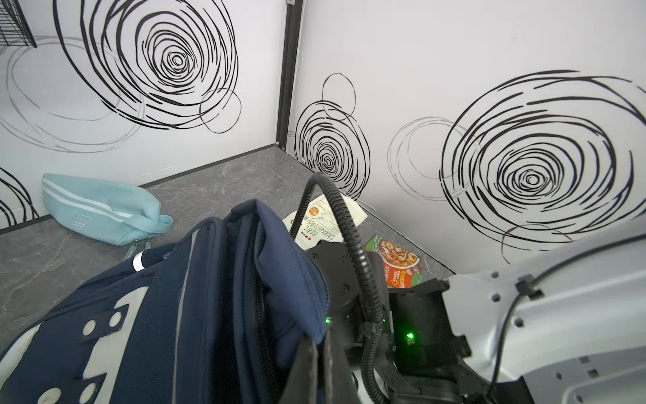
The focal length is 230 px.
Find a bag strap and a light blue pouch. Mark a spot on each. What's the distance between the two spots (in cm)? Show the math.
Bag strap: at (140, 222), depth ≈ 39.4 cm
Light blue pouch: at (108, 211), depth ≈ 42.5 cm
Offset across the image ≈ 8.6 cm
Depth offset = 42.5 - 39.4 = 3.1 cm
Total distance = sqrt(offset across the image^2 + depth offset^2) = sqrt(8.6^2 + 3.1^2) = 9.1 cm
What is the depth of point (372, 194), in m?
0.687
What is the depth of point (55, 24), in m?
0.355
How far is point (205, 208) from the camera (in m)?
0.527
